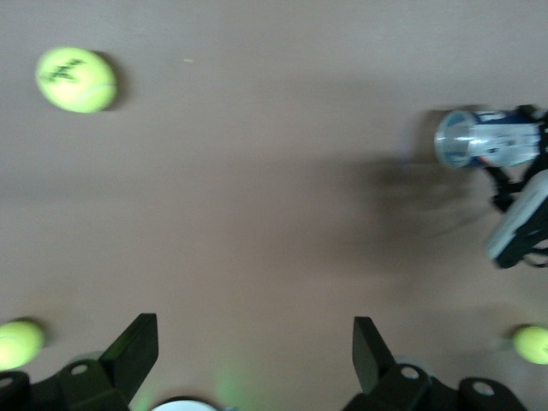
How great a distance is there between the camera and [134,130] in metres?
0.43

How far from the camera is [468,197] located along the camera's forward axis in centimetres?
52.3

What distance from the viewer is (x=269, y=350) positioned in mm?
605

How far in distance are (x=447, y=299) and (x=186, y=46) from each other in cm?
59.1

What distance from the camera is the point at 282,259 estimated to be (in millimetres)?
529

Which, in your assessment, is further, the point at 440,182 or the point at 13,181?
the point at 440,182

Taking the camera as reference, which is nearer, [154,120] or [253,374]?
[154,120]

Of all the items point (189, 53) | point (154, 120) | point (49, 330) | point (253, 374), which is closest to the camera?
point (189, 53)

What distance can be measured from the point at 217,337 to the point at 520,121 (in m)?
0.55

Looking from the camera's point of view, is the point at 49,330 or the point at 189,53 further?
the point at 49,330

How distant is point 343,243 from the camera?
1.741 feet

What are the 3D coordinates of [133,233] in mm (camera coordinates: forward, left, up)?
(484, 210, -35)

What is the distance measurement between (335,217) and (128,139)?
12.29 inches

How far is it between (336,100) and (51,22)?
34.6 centimetres

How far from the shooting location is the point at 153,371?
1.956 feet

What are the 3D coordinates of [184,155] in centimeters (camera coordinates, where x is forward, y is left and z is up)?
(44.6, 12.4, 7.2)

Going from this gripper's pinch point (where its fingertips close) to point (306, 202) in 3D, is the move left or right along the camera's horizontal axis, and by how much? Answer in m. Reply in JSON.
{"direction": "right", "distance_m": 0.054}

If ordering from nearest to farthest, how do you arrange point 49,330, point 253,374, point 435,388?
point 435,388, point 49,330, point 253,374

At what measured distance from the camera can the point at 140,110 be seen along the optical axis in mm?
418

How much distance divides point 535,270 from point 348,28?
0.54 meters

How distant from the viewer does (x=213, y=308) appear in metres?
0.55

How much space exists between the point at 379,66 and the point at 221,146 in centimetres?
23.2

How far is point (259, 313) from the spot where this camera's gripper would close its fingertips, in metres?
0.42

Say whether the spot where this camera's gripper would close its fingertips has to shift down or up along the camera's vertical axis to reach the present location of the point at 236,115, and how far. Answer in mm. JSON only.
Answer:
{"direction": "up", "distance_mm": 185}

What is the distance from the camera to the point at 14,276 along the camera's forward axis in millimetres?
490

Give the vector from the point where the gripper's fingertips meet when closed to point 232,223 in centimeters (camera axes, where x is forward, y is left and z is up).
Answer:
(33.0, 5.5, 4.2)

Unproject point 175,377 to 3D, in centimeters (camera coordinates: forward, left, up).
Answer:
(60.8, 18.6, -31.0)
